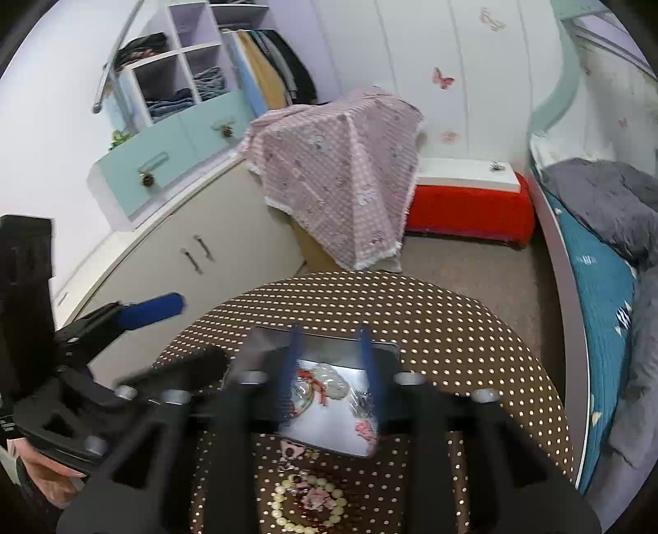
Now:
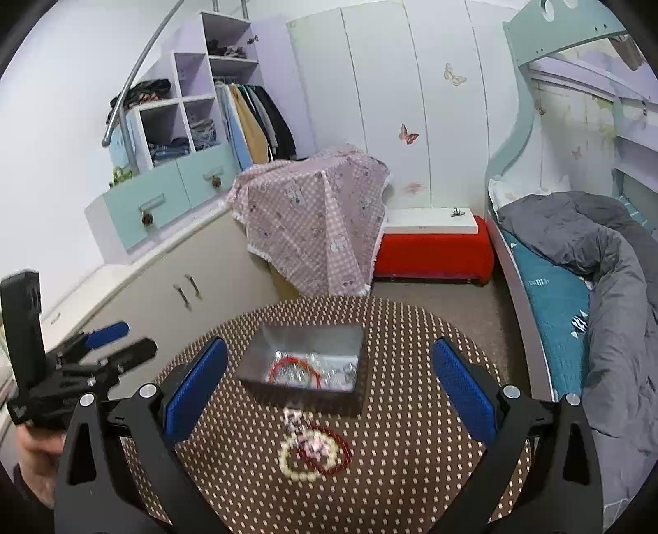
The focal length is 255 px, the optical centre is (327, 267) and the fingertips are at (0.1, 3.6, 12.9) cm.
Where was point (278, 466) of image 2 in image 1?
[270, 510]
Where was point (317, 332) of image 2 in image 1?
[321, 341]
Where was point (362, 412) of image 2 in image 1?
[381, 460]
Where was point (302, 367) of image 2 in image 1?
[302, 377]
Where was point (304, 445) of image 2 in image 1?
[303, 497]
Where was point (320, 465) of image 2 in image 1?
[321, 520]
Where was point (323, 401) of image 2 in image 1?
[331, 452]
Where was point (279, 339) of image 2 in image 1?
[276, 342]
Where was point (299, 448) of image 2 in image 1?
[296, 498]
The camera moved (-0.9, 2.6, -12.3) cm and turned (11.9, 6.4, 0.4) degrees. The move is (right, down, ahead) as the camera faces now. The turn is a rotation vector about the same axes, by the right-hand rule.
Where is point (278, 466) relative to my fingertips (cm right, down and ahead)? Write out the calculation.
Same point in image 1: (270, 510)
Lens distortion: too large to triangulate
Depth by eye ≈ 21.6 cm
Right of the camera ≈ -5.5 cm
Down from the camera ≈ 22.2 cm
From the fingertips = (right, down, depth) − fingertips = (-5.5, 22.2, 21.6) − (0.1, 3.6, 12.9) = (-5.6, 18.6, 8.7) cm
Between the fingers? no
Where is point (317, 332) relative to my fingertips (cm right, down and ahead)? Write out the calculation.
Same point in image 1: (321, 341)
Lens distortion: small
Without the rotation = (321, 341) rotated by (-11.9, -6.4, -0.4) degrees = (291, 404)
Shift in y = 404 − 332 = 72 px
Pixels from centre = 404 − 267 = 137 px
Depth = (focal length × move down − pixels from centre × move ahead) / shift = (255 × 2.6 − 137 × (-12.3)) / 72 = (663 − (-1685.1)) / 72 = 2348.1 / 72 = 32.6 cm
Right of the camera ≈ -1.3 cm
Down from the camera ≈ 8.5 cm
From the fingertips = (right, down, depth) − fingertips = (-1.3, 8.5, 32.6) − (0.1, 3.6, 12.9) = (-1.4, 4.9, 19.7) cm
Between the fingers? no
